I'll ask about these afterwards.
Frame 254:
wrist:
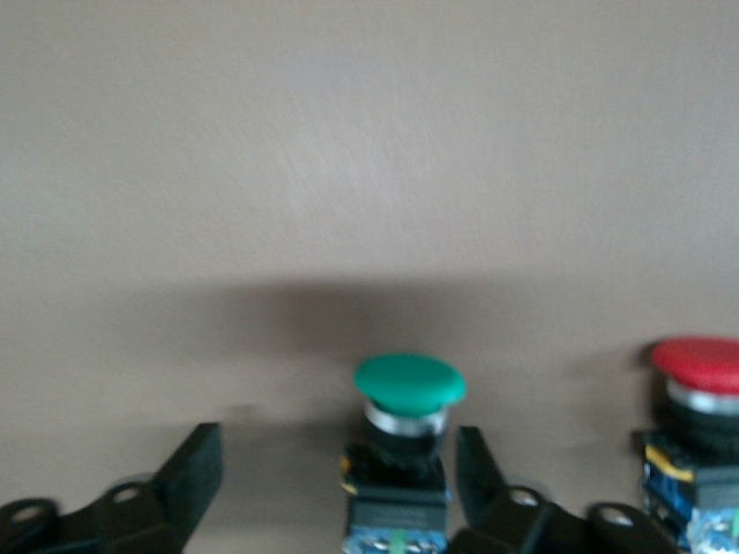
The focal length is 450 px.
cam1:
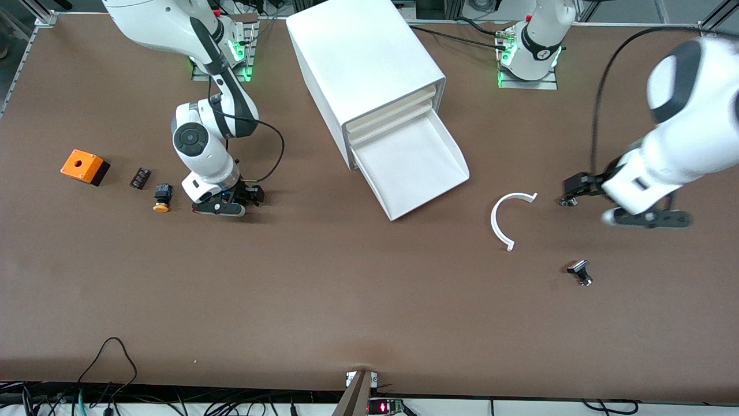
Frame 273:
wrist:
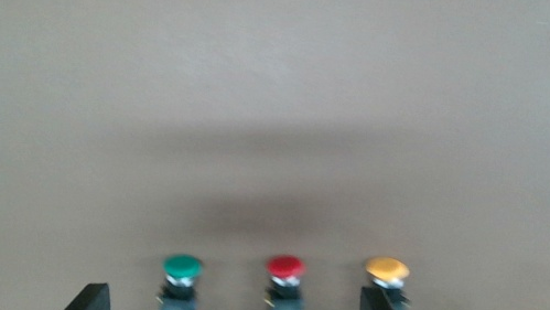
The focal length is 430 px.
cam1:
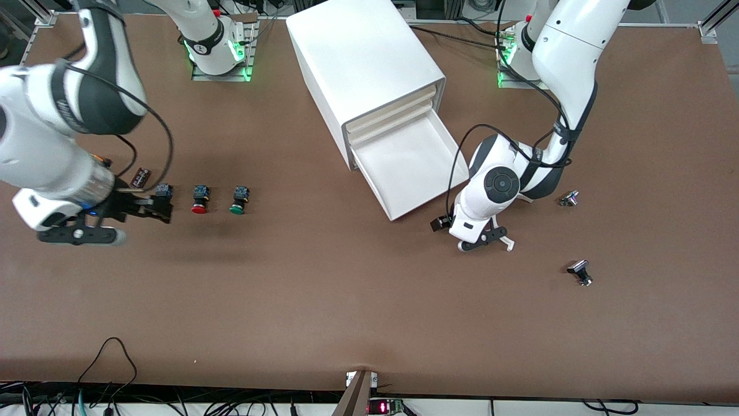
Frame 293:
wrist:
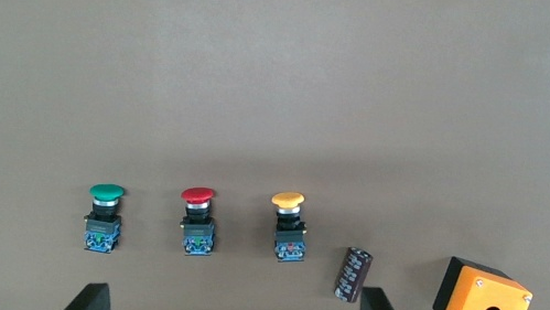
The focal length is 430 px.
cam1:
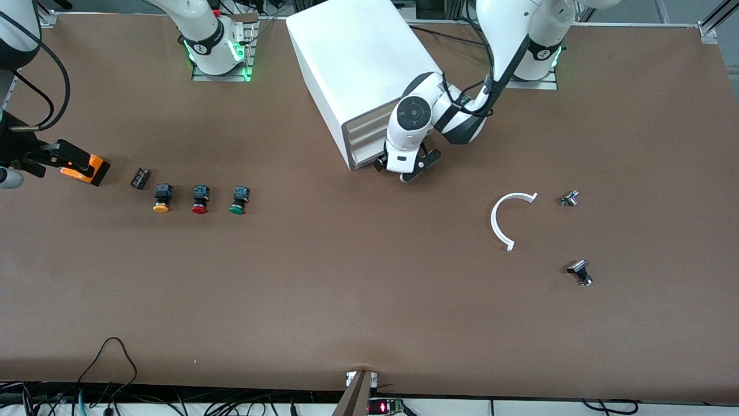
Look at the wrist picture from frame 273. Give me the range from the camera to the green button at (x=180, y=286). 44.7 centimeters
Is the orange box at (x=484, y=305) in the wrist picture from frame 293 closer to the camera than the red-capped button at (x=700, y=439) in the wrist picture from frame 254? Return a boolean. false
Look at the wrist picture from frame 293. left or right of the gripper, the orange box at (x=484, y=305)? right
